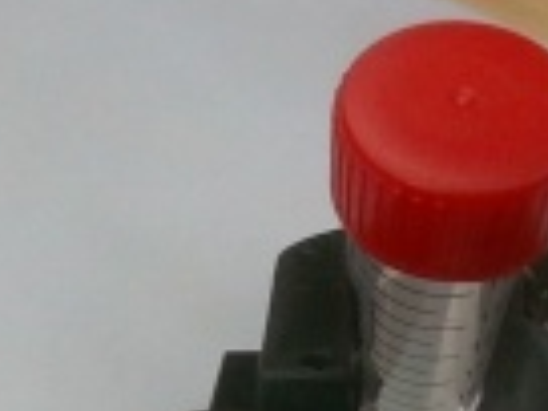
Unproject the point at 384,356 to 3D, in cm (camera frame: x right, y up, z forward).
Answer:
(1.1, -1.5, 8.4)

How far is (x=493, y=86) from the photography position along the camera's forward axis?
0.062 metres

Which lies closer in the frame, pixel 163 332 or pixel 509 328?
pixel 509 328

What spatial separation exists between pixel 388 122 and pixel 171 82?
11.46 inches

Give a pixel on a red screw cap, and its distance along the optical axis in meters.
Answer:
(461,155), 0.060 meters

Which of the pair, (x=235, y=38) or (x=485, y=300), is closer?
(x=485, y=300)

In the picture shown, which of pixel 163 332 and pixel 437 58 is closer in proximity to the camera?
pixel 437 58

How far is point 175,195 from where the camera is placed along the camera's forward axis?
30.7 centimetres

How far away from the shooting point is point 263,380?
75 millimetres

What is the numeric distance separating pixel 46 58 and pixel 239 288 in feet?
0.462

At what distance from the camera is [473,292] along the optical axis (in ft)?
0.239

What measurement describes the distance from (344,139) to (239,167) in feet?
0.828

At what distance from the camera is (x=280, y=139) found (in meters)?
0.324

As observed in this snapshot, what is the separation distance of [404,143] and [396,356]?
0.029 metres

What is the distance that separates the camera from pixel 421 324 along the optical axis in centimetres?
7.7

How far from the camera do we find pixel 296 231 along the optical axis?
0.294m

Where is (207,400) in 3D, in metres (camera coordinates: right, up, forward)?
(-0.019, -0.057, 0.252)

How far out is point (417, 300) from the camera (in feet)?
0.243
